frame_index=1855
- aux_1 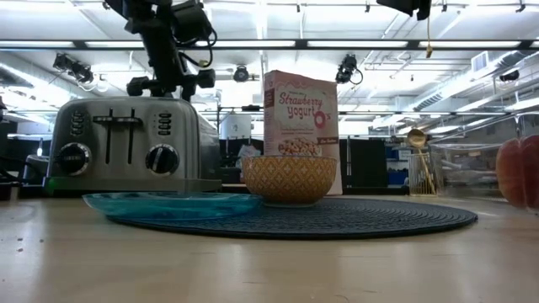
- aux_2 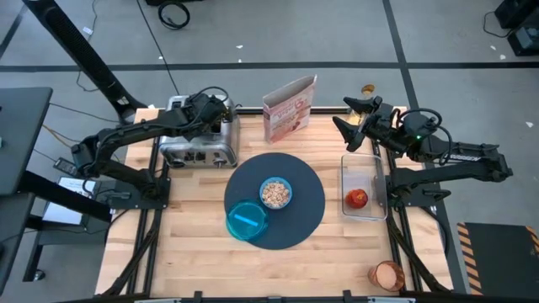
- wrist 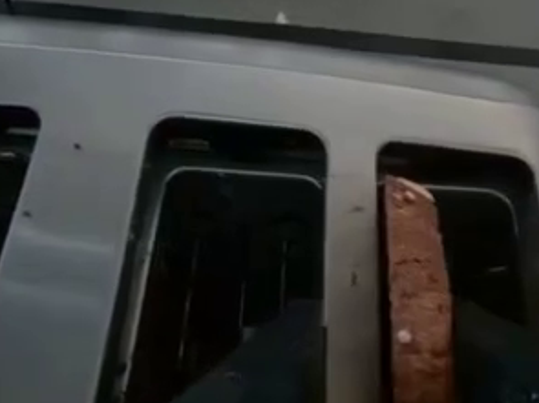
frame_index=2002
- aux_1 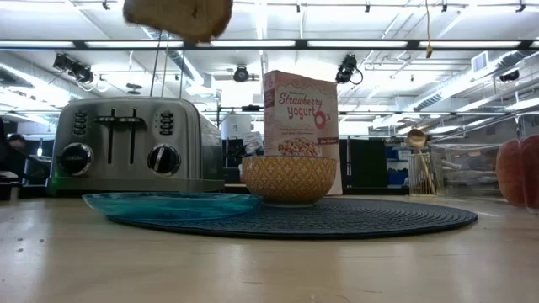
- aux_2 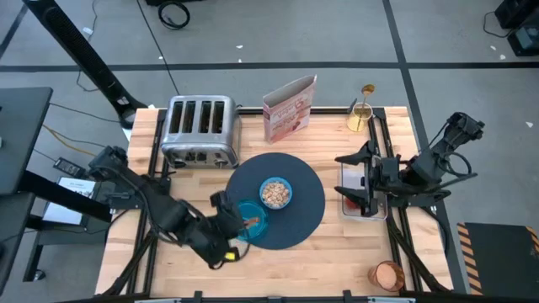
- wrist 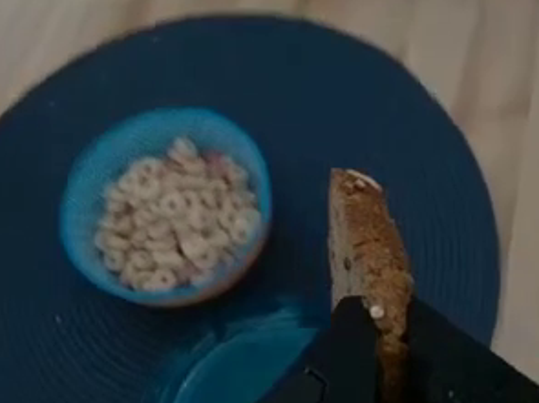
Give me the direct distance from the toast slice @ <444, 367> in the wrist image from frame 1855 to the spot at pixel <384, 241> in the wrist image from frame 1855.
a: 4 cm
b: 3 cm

b

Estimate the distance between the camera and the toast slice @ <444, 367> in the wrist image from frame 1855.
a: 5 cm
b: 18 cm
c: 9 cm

c

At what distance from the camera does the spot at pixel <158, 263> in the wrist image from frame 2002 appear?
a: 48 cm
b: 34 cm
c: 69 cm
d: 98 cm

b

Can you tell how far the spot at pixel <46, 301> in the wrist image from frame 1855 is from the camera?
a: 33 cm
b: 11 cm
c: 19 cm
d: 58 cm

b

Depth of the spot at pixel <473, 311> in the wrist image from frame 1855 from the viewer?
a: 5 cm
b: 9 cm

b

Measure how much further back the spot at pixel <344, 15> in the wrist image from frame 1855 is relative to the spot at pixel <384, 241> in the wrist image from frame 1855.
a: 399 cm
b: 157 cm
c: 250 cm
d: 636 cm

b

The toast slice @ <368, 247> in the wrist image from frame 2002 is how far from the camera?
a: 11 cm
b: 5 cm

a

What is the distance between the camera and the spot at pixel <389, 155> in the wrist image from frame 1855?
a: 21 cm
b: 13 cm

b

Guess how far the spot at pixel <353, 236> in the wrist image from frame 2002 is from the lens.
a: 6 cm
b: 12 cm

b

